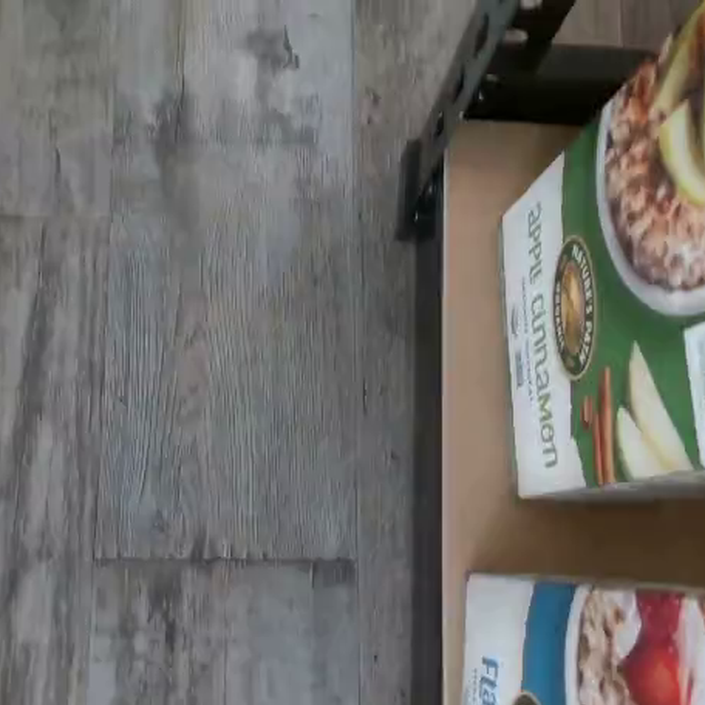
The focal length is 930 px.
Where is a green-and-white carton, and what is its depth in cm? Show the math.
Location: (626, 243)
Opposite edges: (626, 84), (626, 487)
Size in the image = 487 − 84 = 403 px
Real size ≈ 12.5 cm
Distance = focal length × real size ÷ size in the image = 930 × 12.5 ÷ 403 = 28.8 cm
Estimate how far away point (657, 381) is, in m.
0.269
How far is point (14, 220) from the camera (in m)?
0.499
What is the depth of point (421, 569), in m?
0.456
